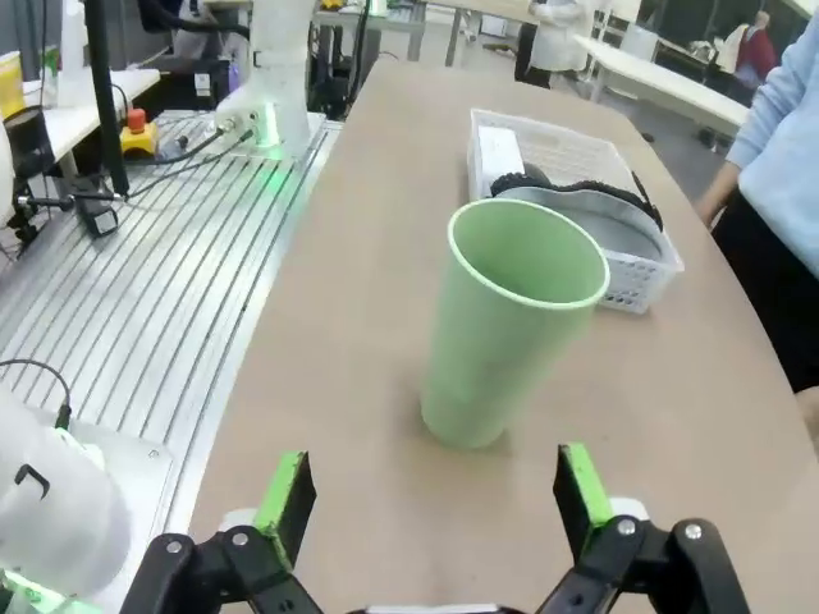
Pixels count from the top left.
What's the length of the vector from the basket located at (570, 156) to the green cup located at (527, 274)?

16.1 inches

Would the green cup located at (527, 274) go between two walls 2 inches apart? (yes/no)

no

Seen from the camera, which is farther off, the basket located at (570, 156) or the green cup located at (527, 274)?

the basket

